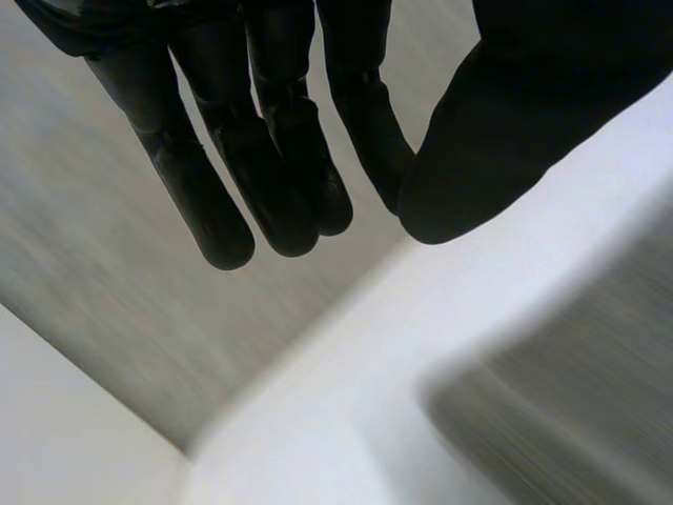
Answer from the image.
Q1. Need depth of the surface at (14, 222) from the camera. Report lengths in cm. Just the number.
A1. 54.4

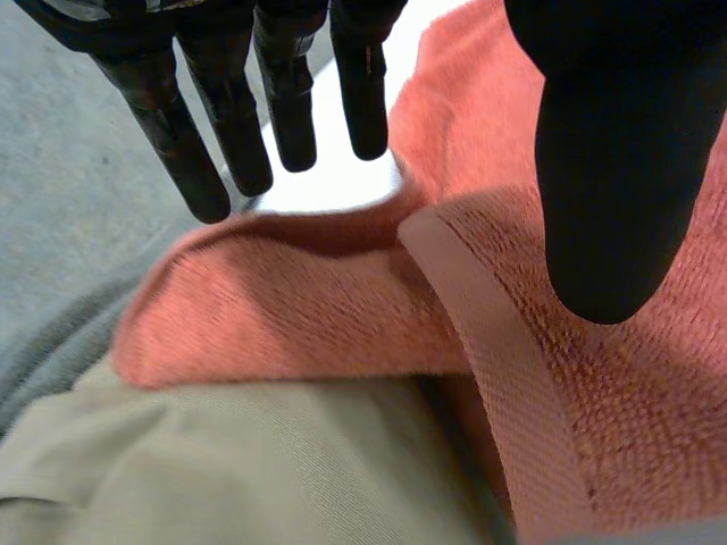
Q2. Need depth of the surface at (33, 330) from the camera. Report lengths in cm. Just the number.
A2. 28.5

